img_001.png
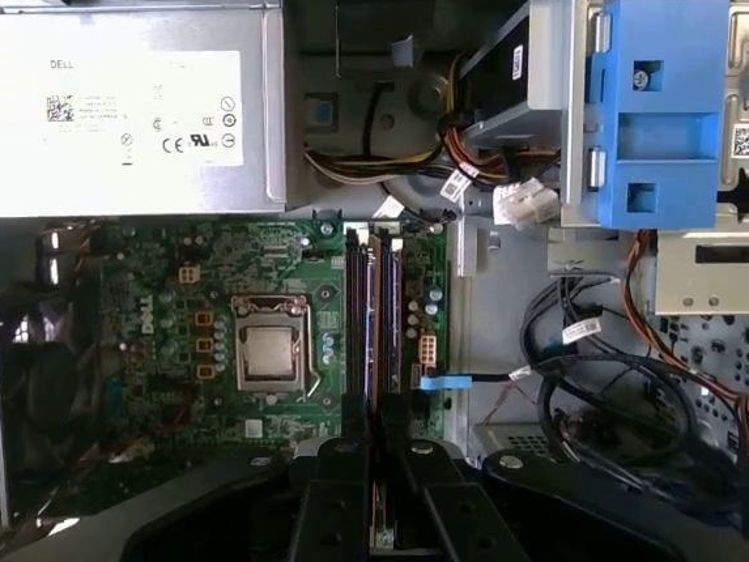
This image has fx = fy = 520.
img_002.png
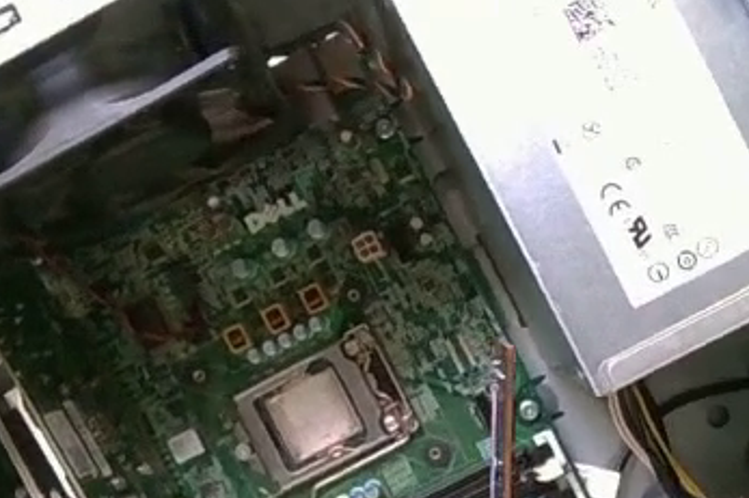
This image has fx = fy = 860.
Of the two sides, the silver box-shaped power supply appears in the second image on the right.
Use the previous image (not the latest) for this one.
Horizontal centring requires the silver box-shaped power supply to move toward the right.
